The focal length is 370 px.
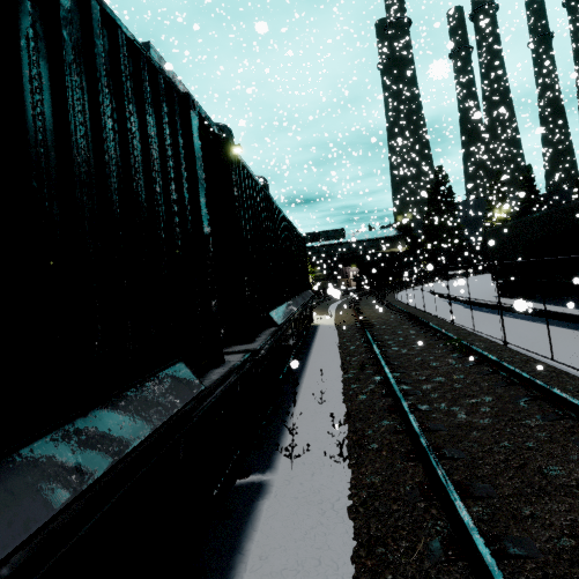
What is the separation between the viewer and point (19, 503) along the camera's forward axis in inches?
52.6

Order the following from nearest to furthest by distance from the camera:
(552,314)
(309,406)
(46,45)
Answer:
(46,45), (309,406), (552,314)

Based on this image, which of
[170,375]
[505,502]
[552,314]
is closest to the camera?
[170,375]

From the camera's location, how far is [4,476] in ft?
4.44

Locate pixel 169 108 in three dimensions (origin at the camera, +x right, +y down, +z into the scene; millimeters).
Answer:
(-1055, -1613, 3213)

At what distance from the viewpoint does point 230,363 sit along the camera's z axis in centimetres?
369

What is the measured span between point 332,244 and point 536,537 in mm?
60041

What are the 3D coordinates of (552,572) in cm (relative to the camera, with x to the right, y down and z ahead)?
(180, 192, 259)

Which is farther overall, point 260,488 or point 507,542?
point 260,488

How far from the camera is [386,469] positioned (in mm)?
4200

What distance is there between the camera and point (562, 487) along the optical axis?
3.44 metres

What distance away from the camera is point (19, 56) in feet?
5.29

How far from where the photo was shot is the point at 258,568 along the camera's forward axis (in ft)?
9.86

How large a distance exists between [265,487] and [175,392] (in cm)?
218

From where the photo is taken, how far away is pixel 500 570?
7.93 feet

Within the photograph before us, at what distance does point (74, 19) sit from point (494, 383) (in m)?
7.16

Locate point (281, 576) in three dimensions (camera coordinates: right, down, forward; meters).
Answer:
(-0.05, 2.11, 2.94)

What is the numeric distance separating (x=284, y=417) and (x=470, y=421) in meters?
2.71

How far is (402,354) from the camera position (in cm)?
937

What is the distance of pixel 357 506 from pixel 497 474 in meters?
1.46

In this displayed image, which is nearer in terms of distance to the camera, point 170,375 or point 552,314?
point 170,375

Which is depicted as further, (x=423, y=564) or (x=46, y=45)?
(x=423, y=564)

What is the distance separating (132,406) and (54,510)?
689mm
